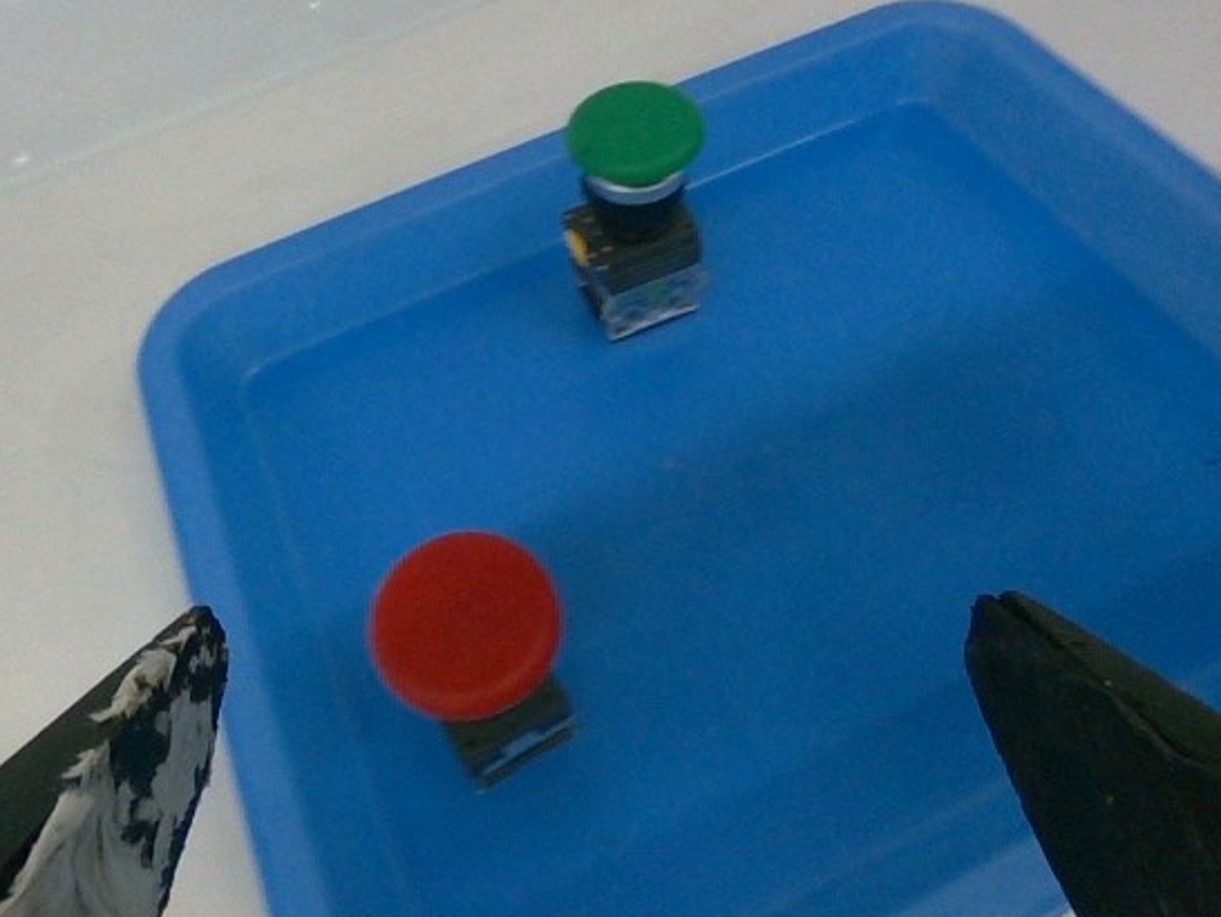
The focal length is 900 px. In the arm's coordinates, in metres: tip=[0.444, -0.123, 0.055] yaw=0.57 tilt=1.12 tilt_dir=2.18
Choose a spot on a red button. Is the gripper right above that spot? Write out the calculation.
Red button: pixel (466, 627)
Where the gripper would land: (622, 837)
Gap right in the image: about -0.028 m
Gap up in the image: about 0.029 m
Image right, in the arm's axes = (cos(yaw), sin(yaw)) = (cos(0.57), sin(0.57)) = (0.842, 0.540)
Image up, in the arm's axes = (-sin(yaw), cos(yaw)) = (-0.540, 0.842)
Move = gap right * image right + gap up * image up = -0.028 * (0.842, 0.540) + 0.029 * (-0.540, 0.842) = (-0.039, 0.009) m
Goal = tip + move = (0.444, -0.123) + (-0.039, 0.009) = (0.405, -0.114) m
Length of the move = sqrt((-0.039)^2 + 0.009^2) = 0.040 m
Lined up (within 0.02 m)? 0.040 >= 0.02, so no
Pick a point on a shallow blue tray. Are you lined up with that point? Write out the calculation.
Shallow blue tray: pixel (188, 394)
Where the gripper would land: (622, 837)
Gap right in the image: about -0.125 m
Gap up in the image: about 0.126 m
Image right, in the arm's axes = (cos(yaw), sin(yaw)) = (cos(0.57), sin(0.57)) = (0.842, 0.540)
Image up, in the arm's axes = (-sin(yaw), cos(yaw)) = (-0.540, 0.842)
Move = gap right * image right + gap up * image up = -0.125 * (0.842, 0.540) + 0.126 * (-0.540, 0.842) = (-0.173, 0.039) m
Goal = tip + move = (0.444, -0.123) + (-0.173, 0.039) = (0.271, -0.084) m
Length of the move = sqrt((-0.173)^2 + 0.039^2) = 0.177 m
Lined up (within 0.02 m)? 0.177 >= 0.02, so no
